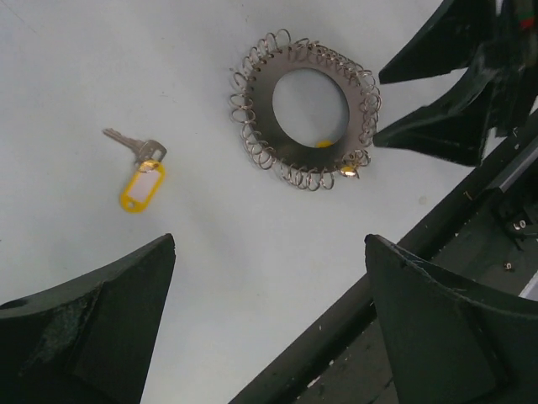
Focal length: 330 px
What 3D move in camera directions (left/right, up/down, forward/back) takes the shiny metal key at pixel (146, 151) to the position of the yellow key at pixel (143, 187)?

0.0 cm left, 3.1 cm down, 0.7 cm back

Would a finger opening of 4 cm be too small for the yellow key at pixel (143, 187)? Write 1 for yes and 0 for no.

0

